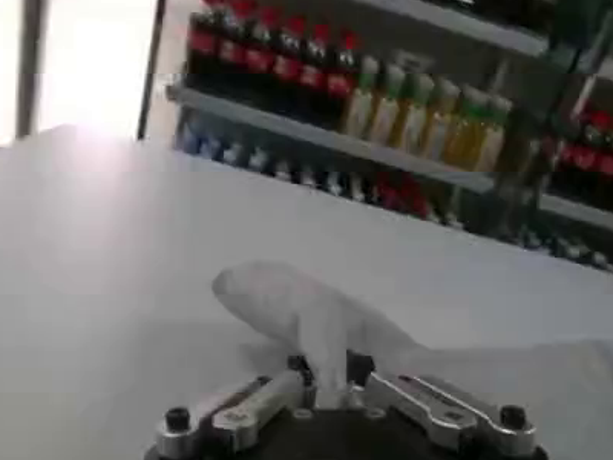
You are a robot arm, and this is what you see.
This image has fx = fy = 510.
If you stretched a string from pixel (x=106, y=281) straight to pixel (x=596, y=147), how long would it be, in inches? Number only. 54.6
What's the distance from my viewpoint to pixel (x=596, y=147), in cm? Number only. 134.3
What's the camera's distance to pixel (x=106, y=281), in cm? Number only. 30.9
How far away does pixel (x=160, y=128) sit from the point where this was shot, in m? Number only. 1.558
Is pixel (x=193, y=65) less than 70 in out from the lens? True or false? true
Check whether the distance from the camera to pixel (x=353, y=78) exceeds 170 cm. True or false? false
